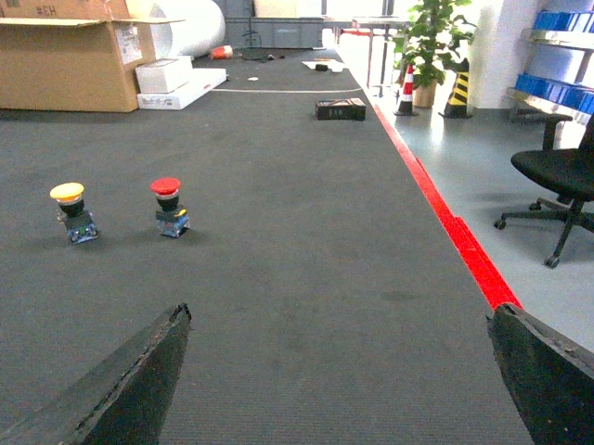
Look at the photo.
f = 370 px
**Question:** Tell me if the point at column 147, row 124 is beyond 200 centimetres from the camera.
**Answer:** No

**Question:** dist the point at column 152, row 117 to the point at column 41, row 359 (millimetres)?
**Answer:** 905 millimetres

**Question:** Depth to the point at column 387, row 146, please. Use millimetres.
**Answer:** 903 millimetres

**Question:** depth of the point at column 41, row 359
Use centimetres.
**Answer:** 35.2 centimetres

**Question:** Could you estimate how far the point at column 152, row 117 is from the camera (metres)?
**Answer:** 1.105 metres

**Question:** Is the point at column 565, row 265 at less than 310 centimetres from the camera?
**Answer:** Yes

